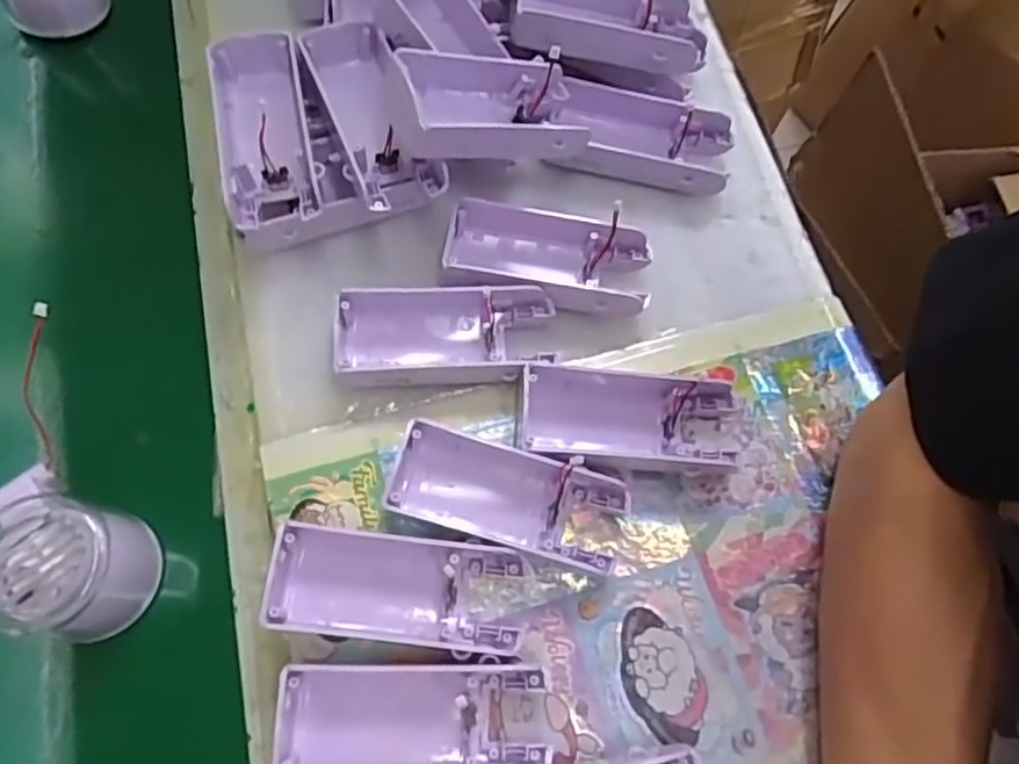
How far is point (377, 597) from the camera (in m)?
0.296
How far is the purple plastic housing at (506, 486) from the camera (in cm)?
32.9
